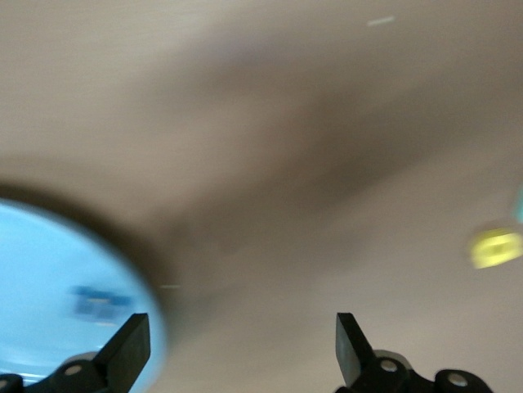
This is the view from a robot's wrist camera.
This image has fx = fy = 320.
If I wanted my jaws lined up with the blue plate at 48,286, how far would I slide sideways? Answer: I'd say 13.8 centimeters left.
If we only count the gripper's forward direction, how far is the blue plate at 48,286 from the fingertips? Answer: Approximately 5.1 centimeters.
